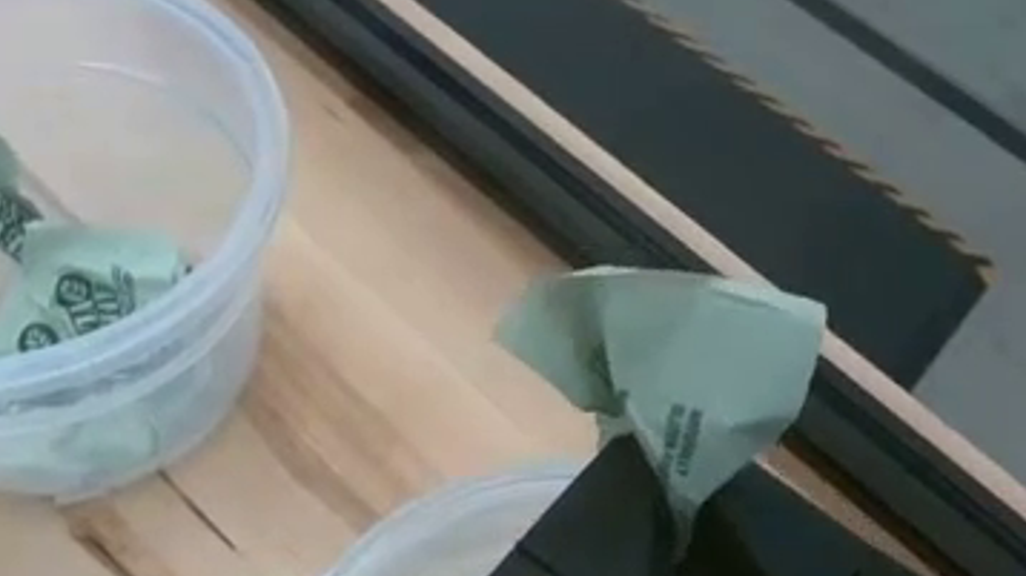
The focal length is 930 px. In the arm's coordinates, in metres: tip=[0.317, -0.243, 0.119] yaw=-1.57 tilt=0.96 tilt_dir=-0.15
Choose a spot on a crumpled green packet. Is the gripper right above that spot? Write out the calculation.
Crumpled green packet: pixel (666, 373)
Spot straight below the gripper: (665, 466)
Error right in the image ≈ -0.006 m
Error up in the image ≈ 0.002 m
Image right, in the arm's axes = (cos(yaw), sin(yaw)) = (cos(-1.57), sin(-1.57)) = (0.001, -1.000)
Image up, in the arm's axes = (-sin(yaw), cos(yaw)) = (1.000, 0.001)
Move = error right · image right + error up · image up = -0.006 · (0.001, -1.000) + 0.002 · (1.000, 0.001) = (0.002, 0.006) m
Target = tip + move = (0.317, -0.243) + (0.002, 0.006) = (0.319, -0.237) m
Distance to move = √(0.002² + 0.006²) = 0.006 m
Lined up (within 0.02 m)? 0.006 < 0.02, so yes
